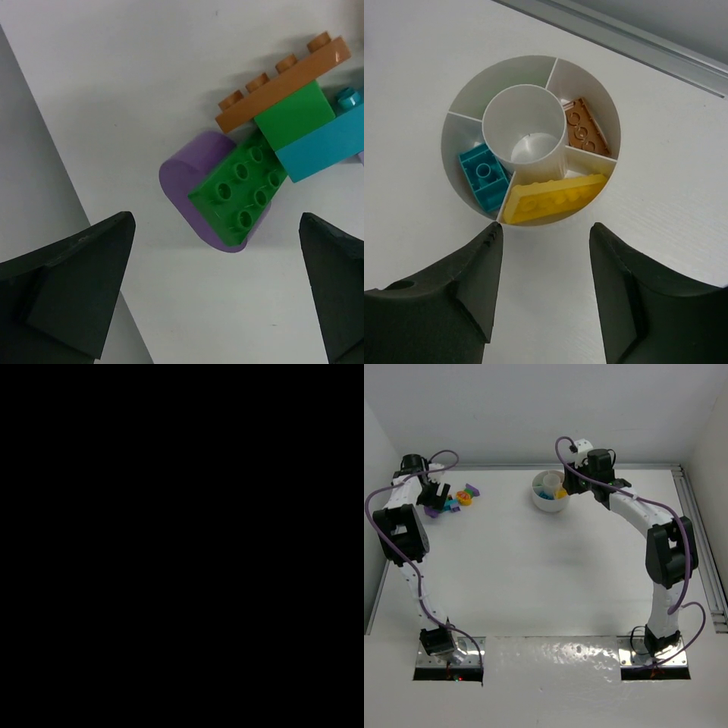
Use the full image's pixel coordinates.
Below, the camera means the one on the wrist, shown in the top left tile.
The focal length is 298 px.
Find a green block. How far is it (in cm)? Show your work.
Pixel: (294, 114)
Endpoints: (264, 135), (326, 98)
Apparent size = √((326 − 264)² + (135 − 98)²) = 72 px
True size ≈ 3.1 cm
Depth = focal length × true size ÷ apparent size = 298 × 3.1 ÷ 72 = 12.8 cm
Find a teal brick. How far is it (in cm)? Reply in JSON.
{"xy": [354, 129], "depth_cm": 12.7}
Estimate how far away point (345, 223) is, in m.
0.181
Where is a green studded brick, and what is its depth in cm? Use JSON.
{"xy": [243, 189], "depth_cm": 13.8}
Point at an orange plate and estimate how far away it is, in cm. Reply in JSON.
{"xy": [284, 76], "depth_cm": 12.5}
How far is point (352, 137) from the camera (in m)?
0.128
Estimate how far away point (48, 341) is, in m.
0.081
